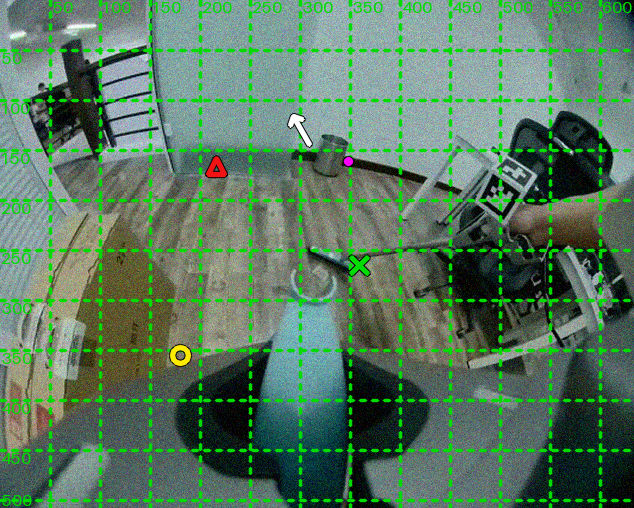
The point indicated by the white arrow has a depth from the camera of 1.005 m.
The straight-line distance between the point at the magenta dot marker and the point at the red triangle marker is 1.228 m.
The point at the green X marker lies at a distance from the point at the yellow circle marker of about 0.955 m.
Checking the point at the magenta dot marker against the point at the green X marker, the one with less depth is the point at the green X marker.
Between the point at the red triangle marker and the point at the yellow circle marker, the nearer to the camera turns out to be the point at the yellow circle marker.
